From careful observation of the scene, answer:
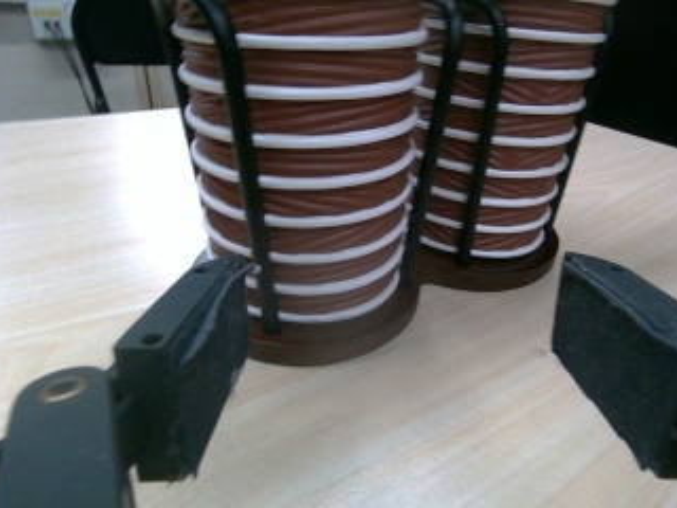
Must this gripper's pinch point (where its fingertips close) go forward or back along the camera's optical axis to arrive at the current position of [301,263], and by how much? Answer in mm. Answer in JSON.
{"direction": "forward", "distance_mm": 54}

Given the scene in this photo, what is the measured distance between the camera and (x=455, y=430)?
15.7 centimetres

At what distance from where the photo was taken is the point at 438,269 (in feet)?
0.74

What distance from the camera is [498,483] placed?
140 mm

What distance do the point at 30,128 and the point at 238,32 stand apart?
1.257ft

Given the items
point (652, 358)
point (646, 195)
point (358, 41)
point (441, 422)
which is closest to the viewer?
point (652, 358)

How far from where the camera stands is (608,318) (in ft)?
0.27

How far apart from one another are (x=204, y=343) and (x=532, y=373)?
0.488ft

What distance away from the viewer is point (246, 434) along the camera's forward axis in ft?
0.50

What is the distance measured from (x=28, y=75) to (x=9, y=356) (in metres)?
1.37

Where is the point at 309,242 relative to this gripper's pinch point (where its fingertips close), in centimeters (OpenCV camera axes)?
(-2.4, -1.2, 5.1)

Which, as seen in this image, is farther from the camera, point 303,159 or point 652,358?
point 303,159

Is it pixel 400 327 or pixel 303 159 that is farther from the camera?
pixel 400 327

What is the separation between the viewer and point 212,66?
0.14 m

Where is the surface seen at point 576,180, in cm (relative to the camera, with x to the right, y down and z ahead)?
(19.5, -6.0, 36.6)

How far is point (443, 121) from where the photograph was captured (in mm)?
169

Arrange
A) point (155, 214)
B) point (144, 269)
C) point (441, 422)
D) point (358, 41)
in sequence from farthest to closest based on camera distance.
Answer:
point (155, 214) > point (144, 269) > point (441, 422) > point (358, 41)

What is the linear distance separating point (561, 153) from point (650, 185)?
0.22 meters

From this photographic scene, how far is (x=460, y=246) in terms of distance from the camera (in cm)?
22.2

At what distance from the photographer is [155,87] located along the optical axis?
1438 millimetres

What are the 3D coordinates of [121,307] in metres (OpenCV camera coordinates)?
(-0.096, 0.024, 0.207)

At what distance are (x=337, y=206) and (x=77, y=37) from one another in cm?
99.6

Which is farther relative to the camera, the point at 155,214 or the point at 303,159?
the point at 155,214

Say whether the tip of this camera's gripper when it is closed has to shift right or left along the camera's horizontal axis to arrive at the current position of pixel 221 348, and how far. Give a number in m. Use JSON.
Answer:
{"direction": "left", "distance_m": 0.035}

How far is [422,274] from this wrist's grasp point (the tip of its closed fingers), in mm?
114

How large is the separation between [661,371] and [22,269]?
0.855 feet

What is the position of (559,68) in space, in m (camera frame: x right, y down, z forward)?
(0.091, -0.076, 0.185)
